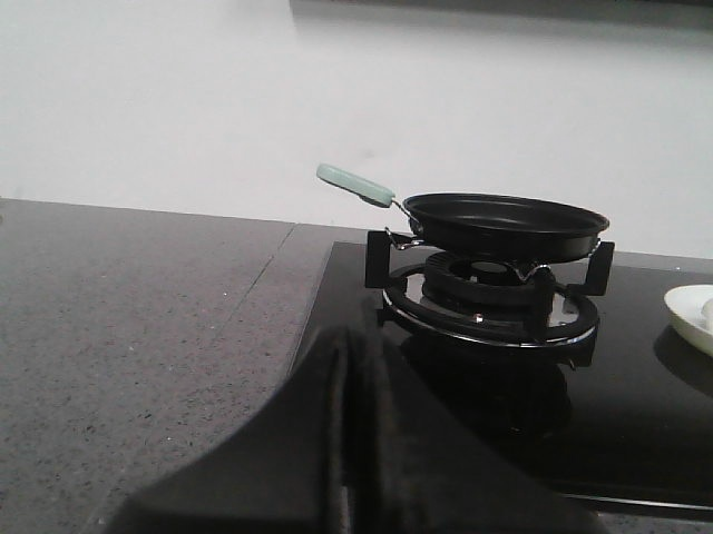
pixel x=77, y=207 z-depth: 74.5 cm
nearer of pixel x=314, y=402 and pixel x=664, y=209: Pixel x=314, y=402
estimated 3D distance, pixel x=77, y=207 to pixel x=314, y=402: 76.3 cm
pixel x=234, y=18 camera depth: 68.2 cm
pixel x=184, y=330 camera range: 39.7 cm
pixel x=96, y=405 camera depth: 29.8 cm
